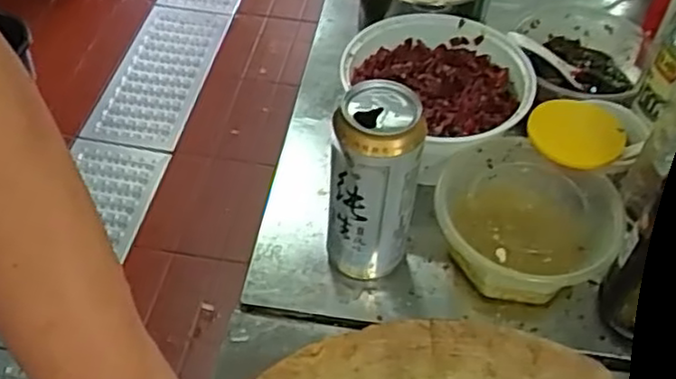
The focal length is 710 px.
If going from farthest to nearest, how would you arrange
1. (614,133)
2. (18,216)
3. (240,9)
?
(240,9) → (614,133) → (18,216)

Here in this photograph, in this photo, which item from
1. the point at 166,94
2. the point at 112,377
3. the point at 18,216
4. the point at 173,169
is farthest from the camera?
the point at 166,94

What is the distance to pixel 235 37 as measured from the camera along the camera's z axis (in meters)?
2.106

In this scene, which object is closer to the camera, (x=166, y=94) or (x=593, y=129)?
(x=593, y=129)

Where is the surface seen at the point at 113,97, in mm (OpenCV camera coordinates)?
(-606, -250, 1913)

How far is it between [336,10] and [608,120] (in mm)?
368

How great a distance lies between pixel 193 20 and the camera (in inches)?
84.93

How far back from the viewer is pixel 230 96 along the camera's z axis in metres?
1.981

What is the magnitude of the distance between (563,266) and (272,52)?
1.638 metres

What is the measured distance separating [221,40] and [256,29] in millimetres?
107

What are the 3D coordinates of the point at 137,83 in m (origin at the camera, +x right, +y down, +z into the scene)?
(-0.556, -0.295, 1.968)

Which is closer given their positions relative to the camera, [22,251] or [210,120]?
[22,251]

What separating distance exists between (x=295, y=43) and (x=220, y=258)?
770 mm

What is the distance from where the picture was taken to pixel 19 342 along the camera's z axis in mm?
363

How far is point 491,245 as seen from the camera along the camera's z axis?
0.532 metres

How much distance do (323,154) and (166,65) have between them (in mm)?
1444

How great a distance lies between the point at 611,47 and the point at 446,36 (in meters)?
0.181

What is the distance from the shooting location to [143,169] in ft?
5.743

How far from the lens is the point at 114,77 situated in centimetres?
196.2

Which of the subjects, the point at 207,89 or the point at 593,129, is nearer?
the point at 593,129

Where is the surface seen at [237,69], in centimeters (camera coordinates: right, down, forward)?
(-28.6, -34.0, 201.3)

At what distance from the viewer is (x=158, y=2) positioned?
2203 mm

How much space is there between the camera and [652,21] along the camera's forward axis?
27.47 inches
